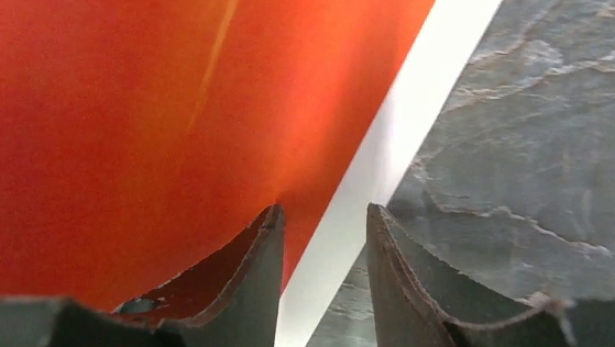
What is the distance between the camera and the spot at pixel (394, 282)? Reply in plain English.
From the viewpoint of this photo, the spot at pixel (394, 282) is 8.7 cm away.
depth from camera for the spot at pixel (529, 81)
Reply in plain English.
The camera depth at the spot at pixel (529, 81) is 12.9 cm.
How far is the spot at pixel (401, 122) from where the picture was taken? Reply in plain English.
The distance between the lens and the spot at pixel (401, 122) is 14.3 cm.
Can you tell how far the spot at pixel (406, 62) is from the camera? Reply in plain English.
In this image, the depth of the spot at pixel (406, 62) is roughly 14.0 cm.
What's the difference between how far the spot at pixel (204, 172) is and how far the spot at pixel (163, 334) is from the camera? Reply in plain English.
The camera's distance to the spot at pixel (204, 172) is greater than its distance to the spot at pixel (163, 334) by 10.8 cm.
For this image, is the spot at pixel (338, 26) less than 8 cm away from the camera? Reply YES or NO.
NO
